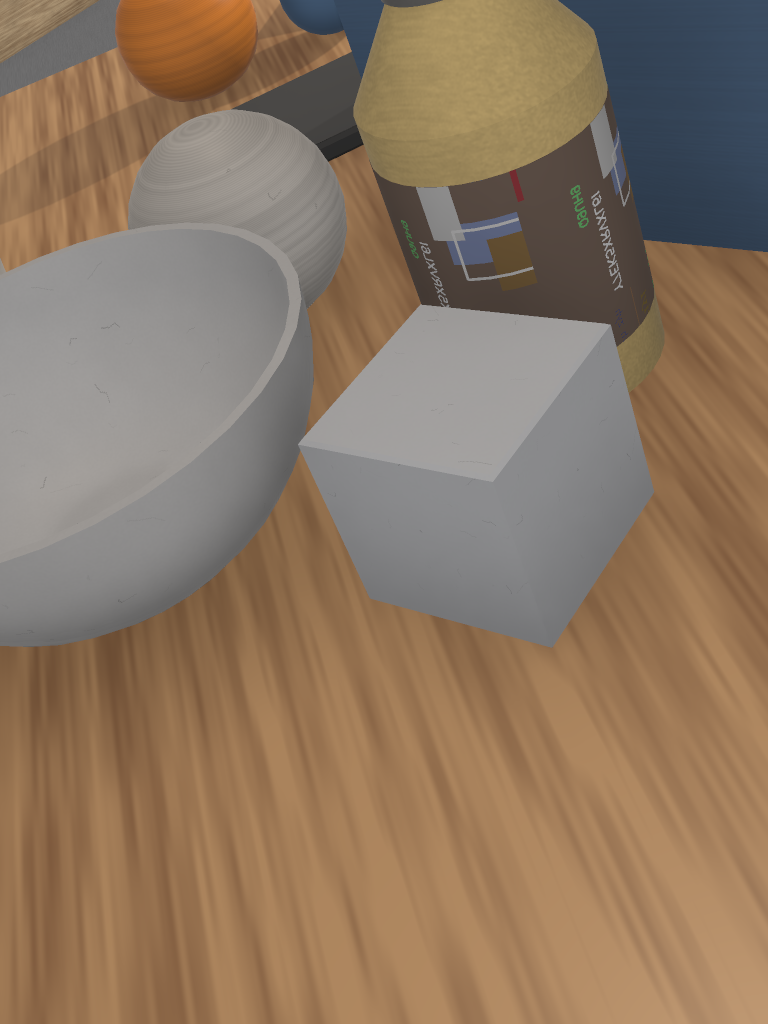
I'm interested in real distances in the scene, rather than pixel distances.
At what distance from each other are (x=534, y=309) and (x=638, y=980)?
16.1 cm

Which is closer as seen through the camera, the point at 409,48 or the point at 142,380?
the point at 409,48

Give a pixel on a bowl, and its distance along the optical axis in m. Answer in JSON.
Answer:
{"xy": [132, 406], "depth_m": 0.400}

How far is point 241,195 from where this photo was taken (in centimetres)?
38.7

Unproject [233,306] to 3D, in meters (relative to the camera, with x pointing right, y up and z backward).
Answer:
(-0.042, 0.057, -0.379)

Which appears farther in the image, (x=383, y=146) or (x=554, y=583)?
(x=383, y=146)

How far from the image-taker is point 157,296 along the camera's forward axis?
1.284 feet

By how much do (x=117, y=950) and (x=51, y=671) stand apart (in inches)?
3.56

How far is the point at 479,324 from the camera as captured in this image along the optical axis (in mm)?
305

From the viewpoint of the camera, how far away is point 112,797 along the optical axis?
305 mm

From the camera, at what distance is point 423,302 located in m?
0.350

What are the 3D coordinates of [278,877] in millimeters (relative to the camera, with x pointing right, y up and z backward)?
(-21, -73, -274)

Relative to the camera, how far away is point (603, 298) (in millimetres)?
334

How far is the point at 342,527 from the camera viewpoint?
0.309 metres

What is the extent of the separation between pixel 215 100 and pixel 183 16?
0.145 feet

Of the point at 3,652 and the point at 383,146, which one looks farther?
the point at 3,652

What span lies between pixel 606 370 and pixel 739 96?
0.105 m

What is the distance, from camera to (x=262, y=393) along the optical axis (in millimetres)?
302
